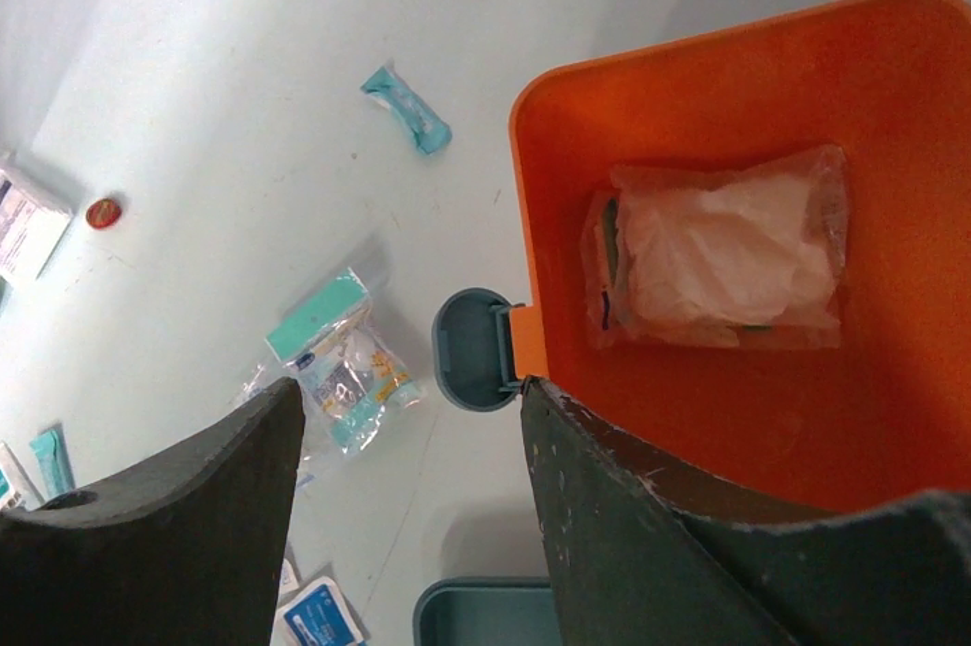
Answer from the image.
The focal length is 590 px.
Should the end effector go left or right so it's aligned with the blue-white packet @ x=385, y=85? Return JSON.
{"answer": "left"}
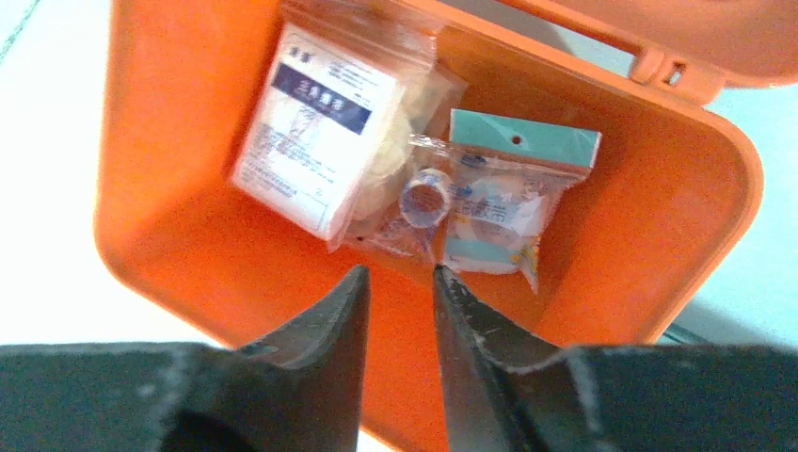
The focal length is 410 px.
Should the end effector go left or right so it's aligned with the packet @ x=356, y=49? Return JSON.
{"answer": "left"}
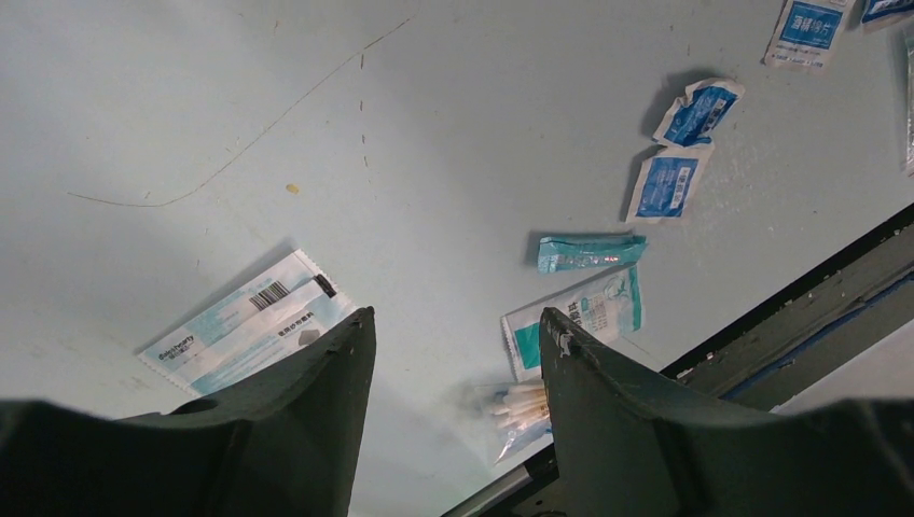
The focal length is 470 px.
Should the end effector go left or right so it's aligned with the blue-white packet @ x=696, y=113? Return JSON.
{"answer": "right"}
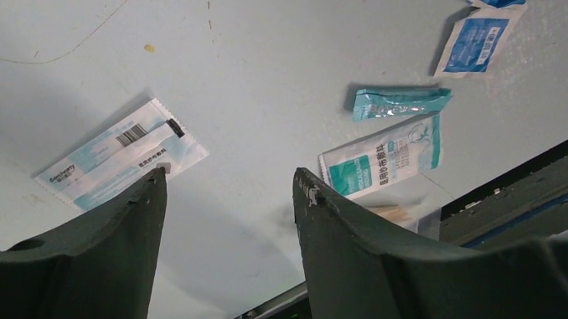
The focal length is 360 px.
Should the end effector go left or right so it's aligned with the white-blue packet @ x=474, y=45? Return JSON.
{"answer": "right"}
